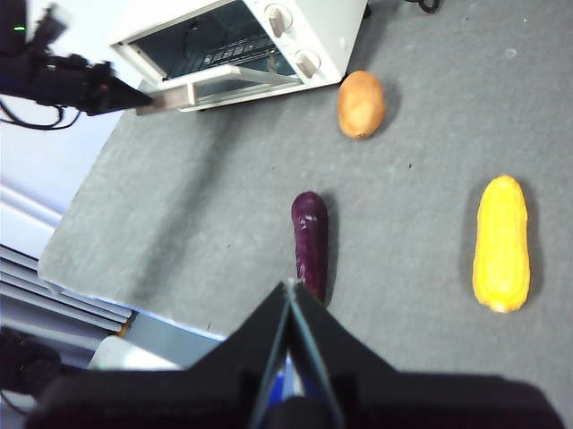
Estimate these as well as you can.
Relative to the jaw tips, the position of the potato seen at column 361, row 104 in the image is higher.
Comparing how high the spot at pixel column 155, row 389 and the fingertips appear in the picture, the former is lower.
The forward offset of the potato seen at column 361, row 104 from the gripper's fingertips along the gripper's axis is 0.401 m.
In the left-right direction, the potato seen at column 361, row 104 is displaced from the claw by 0.085 m to the right.
